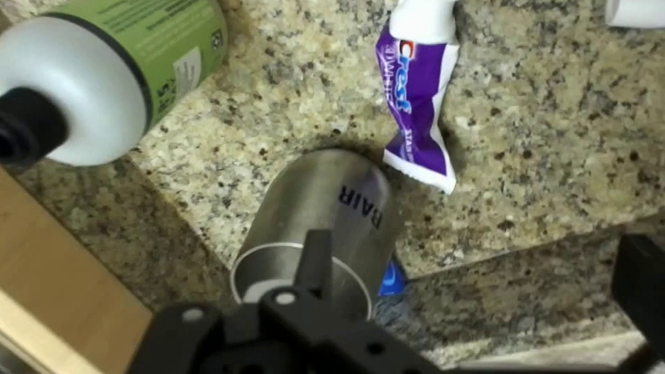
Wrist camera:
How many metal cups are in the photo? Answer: Just one.
Checking: how far is the metal cup at (331, 209) from my camera right now? Answer: Approx. 28.3 centimetres.
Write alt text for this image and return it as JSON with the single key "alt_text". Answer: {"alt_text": "A black gripper over a speckled counter with a metal cup, a purple toothpaste tube and a green-labelled bottle."}
Looking at this photo, is the speckled counter at (565, 152) or the green soap bottle at (133, 60) farther from where the picture was taken? Answer: The speckled counter.
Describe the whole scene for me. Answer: A speckled stone counter is seen from a camera above a black gripper. A metal cup with dark lettering lies on its side near the gripper, with a purple and white Crest toothpaste tube close by. A bottle with a green label and a black top is at the upper left.
